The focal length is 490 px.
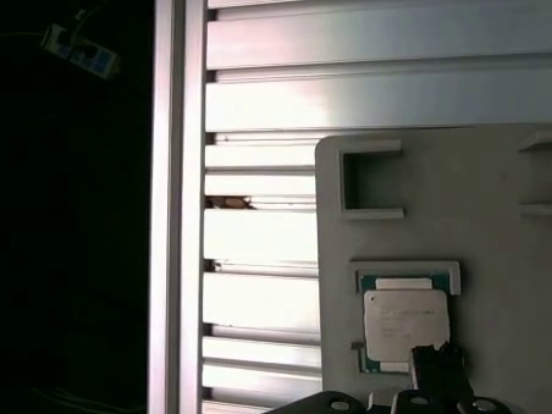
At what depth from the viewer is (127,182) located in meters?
1.280

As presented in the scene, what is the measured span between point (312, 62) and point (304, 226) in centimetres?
9.5

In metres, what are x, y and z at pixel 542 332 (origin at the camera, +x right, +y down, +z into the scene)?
(0.130, 0.061, 0.241)

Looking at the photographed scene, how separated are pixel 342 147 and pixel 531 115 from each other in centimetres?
10.0

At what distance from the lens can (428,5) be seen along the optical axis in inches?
10.28

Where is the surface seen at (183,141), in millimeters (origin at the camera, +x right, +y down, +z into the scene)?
(-56, -40, 293)

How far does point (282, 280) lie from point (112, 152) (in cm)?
112.0

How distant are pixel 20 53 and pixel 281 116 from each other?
55.29 inches

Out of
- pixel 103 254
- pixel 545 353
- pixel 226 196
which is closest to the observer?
pixel 545 353

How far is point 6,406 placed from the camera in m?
1.395

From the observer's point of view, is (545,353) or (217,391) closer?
(545,353)

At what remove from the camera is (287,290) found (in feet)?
0.931

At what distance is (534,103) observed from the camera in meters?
0.246

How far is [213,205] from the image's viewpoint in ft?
0.971

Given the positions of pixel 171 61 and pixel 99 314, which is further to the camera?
pixel 99 314

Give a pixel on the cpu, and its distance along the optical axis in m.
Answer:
(407, 323), 0.249 m

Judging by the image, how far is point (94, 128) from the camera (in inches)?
51.65

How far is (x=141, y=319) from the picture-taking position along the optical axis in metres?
1.271
